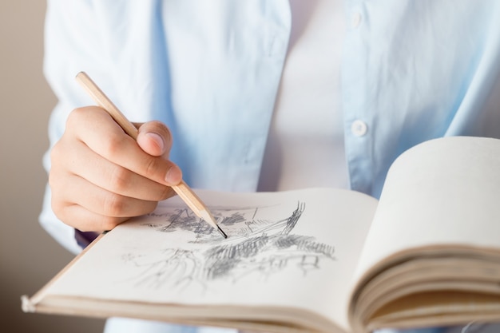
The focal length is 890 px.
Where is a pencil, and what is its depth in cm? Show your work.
Location: (133, 132)
Edge pixels: (77, 73), (226, 236)
Size in pixels = sqrt((226 - 77)**2 + (236 - 73)**2) = 221 px
Real size ~ 16.0 cm
Depth = focal length * real size / size in pixels = 890 * 16.0 / 221 = 64.4 cm
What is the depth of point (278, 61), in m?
0.749
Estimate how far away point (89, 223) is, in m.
0.669
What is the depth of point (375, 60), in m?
0.735
